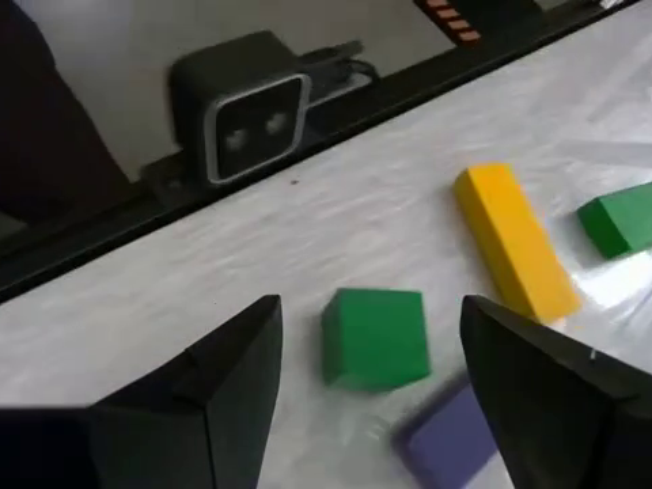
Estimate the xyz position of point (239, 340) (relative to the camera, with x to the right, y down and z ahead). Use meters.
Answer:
(-0.016, 0.017, 0.081)

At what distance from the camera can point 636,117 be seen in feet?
0.856

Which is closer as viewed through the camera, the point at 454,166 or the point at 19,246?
the point at 19,246

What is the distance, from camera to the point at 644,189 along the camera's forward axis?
219mm

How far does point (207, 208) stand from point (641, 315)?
0.197 meters

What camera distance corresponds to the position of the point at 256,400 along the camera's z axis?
83mm

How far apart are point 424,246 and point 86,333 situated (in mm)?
134

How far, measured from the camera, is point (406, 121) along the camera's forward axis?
223mm

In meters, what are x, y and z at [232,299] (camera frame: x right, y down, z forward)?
(-0.035, 0.020, 0.168)

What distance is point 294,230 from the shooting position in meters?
0.185

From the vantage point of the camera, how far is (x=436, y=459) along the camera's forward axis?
15.0cm

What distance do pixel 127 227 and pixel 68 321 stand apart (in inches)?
1.55

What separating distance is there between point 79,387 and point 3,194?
3.20 inches

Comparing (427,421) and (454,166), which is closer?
(427,421)

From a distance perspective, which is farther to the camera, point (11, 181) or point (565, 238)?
point (565, 238)

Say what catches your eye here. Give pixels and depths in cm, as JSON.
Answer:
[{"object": "yellow bar", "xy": [515, 245], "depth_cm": 19.1}, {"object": "cube", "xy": [375, 337], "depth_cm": 14.4}]

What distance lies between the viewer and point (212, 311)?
16.5cm

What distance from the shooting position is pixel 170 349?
156mm
